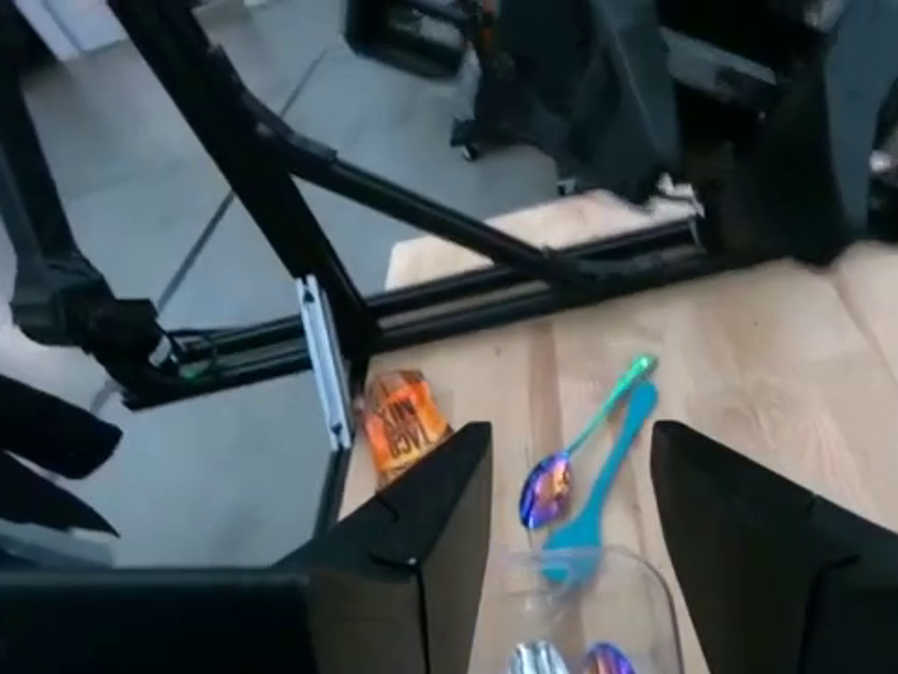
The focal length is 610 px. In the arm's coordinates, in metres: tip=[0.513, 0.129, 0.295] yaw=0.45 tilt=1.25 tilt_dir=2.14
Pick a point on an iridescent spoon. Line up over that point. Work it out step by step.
Iridescent spoon: pixel (547, 487)
Going straight down, the gripper lands: below the picture
Error right in the picture ≈ -0.075 m
Error up in the picture ≈ 0.187 m
Picture right, in the arm's axes = (cos(yaw), sin(yaw)) = (cos(0.45), sin(0.45)) = (0.900, 0.435)
Picture up, in the arm's axes = (-sin(yaw), cos(yaw)) = (-0.435, 0.900)
Move = error right × picture right + error up × picture up = -0.075 × (0.900, 0.435) + 0.187 × (-0.435, 0.900) = (-0.149, 0.136) m
Goal = tip + move = (0.513, 0.129) + (-0.149, 0.136) = (0.364, 0.265) m
Distance to move = √((-0.149)² + 0.136²) = 0.202 m
Lined up before moving (within 0.02 m)? 0.202 ≥ 0.02, so no
